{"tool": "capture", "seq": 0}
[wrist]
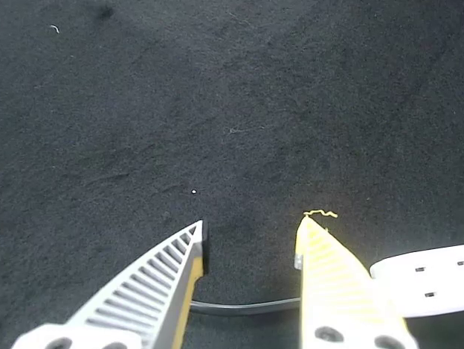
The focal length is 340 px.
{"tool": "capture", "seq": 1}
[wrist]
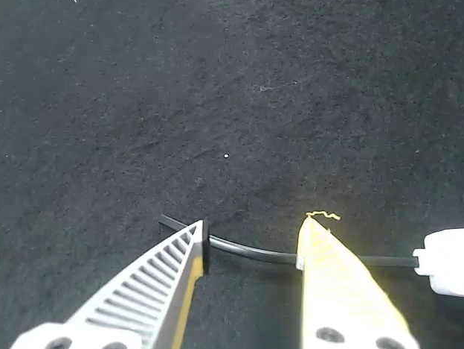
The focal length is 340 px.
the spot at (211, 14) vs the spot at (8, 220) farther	The spot at (211, 14)
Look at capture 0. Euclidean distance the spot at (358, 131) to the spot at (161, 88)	14 cm
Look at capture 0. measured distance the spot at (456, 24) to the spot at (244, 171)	22 cm
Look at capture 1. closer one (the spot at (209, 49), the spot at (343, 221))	The spot at (343, 221)
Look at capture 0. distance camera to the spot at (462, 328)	18 cm
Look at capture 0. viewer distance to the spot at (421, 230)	20 cm
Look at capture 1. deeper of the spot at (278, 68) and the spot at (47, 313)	The spot at (278, 68)
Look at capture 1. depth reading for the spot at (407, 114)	20 cm
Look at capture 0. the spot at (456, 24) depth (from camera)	27 cm
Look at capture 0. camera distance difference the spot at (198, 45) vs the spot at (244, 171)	4 cm
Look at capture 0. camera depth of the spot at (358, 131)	23 cm
